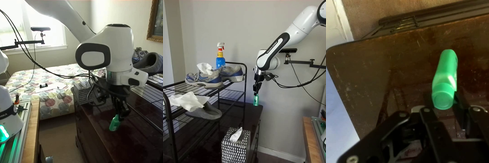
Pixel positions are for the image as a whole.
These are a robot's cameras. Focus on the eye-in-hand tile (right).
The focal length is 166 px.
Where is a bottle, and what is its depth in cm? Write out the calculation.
Pixel: (446, 70)
Edge pixels: (433, 79), (456, 80)
Span in pixels = sqrt((456 - 433)^2 + (80 - 79)^2) = 23 px
Physical span ≈ 2.5 cm
Depth = focal length * physical span / span in pixels = 166 * 2.5 / 23 = 18.0 cm
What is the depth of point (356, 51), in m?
0.34
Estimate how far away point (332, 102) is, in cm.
76.3
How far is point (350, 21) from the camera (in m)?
1.08
